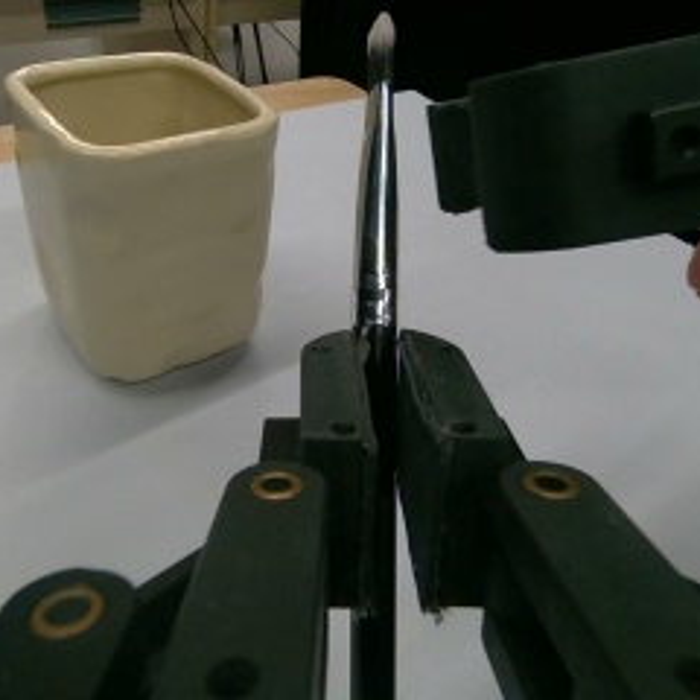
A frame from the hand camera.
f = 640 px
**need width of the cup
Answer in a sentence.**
The physical width of the cup comes out to 9.5cm.

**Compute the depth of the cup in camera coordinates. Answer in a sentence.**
Along the camera's viewing axis, the cup is 20.8cm out.

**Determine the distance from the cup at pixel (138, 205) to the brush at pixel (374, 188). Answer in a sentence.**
The estimated distance from the brush to the cup is 13.5cm.

